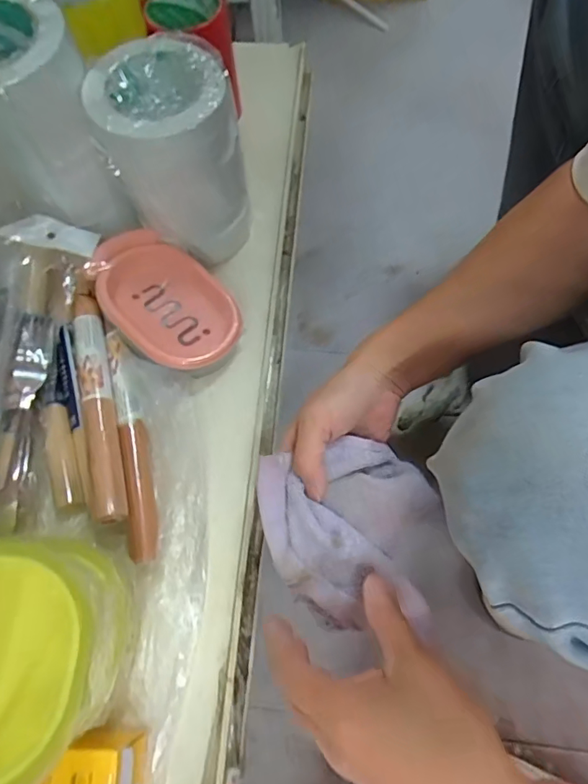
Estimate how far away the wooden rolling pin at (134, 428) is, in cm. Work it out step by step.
Edges: (118, 333), (143, 563)
Actual size ≈ 21.0 cm
Size in the image = √((143 − 118)² + (563 − 333)²) = 231 px
Focal length ≈ 480 px
Depth = focal length × actual size / size in the image = 480 × 21.0 / 231 = 43.6 cm
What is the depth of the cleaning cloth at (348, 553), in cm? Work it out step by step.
Edges: (262, 530), (447, 531)
Actual size ≈ 13.3 cm
Size in the image = √((447 − 262)² + (531 − 530)²) = 185 px
Depth = focal length × actual size / size in the image = 480 × 13.3 / 185 = 34.5 cm
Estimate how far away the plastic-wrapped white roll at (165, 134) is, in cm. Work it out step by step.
Edges: (136, 39), (220, 264)
Actual size ≈ 22.4 cm
Size in the image = √((220 − 136)² + (264 − 39)²) = 240 px
Depth = focal length × actual size / size in the image = 480 × 22.4 / 240 = 44.8 cm
